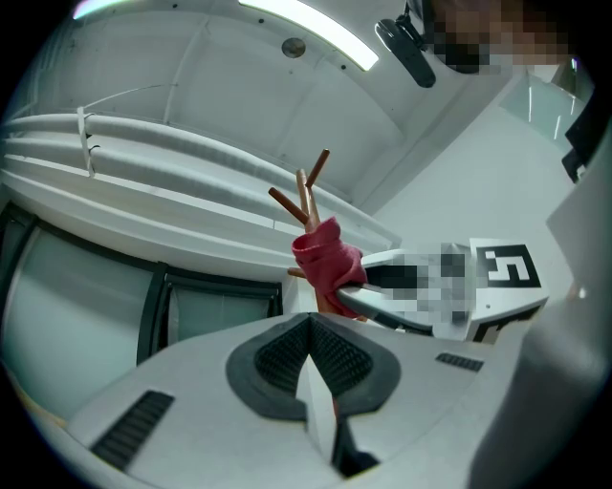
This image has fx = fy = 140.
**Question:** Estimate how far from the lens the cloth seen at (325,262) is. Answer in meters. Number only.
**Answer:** 0.130

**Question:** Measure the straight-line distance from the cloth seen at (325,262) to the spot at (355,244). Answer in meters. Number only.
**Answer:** 1.179

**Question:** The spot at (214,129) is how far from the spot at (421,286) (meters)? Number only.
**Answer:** 1.974

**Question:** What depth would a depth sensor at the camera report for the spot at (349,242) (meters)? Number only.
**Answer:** 1.188

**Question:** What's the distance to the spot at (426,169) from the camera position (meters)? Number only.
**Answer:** 1.150

